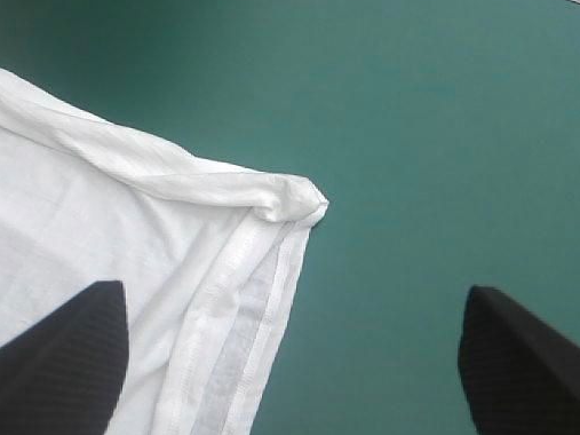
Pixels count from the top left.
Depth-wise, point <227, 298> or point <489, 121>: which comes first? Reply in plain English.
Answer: Looks like point <227, 298>.
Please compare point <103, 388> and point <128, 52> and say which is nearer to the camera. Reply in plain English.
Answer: Pretty sure it's point <103, 388>.
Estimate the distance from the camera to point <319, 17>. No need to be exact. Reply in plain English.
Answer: Point <319, 17> sits about 539 millimeters away.
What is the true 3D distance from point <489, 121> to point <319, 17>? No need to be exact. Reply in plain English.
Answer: I'd say 190 millimeters.
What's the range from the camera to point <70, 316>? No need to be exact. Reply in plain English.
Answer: Maybe 101 millimeters.
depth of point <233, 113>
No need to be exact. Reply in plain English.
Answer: I'd estimate 488 millimeters.
